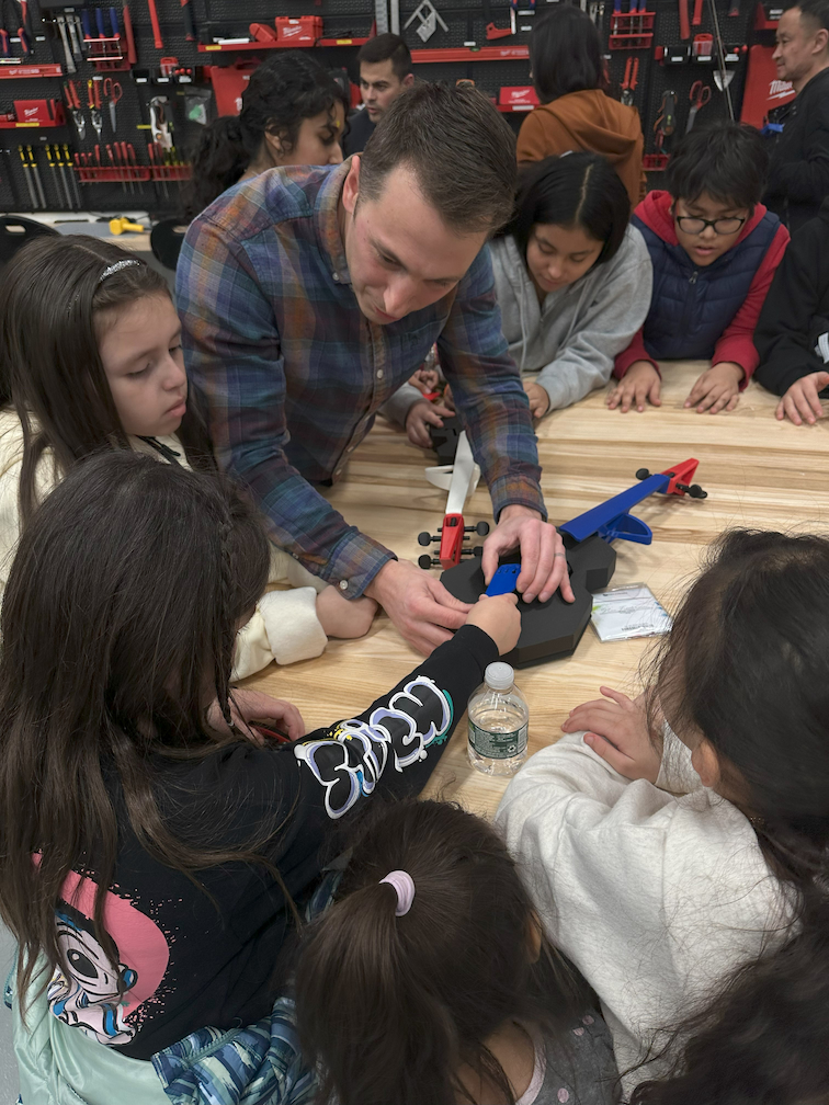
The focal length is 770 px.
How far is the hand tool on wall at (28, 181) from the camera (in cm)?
406.6
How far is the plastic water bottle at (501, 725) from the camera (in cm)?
95.4
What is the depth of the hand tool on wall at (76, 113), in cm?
385.0
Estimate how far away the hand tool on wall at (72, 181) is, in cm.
406.6
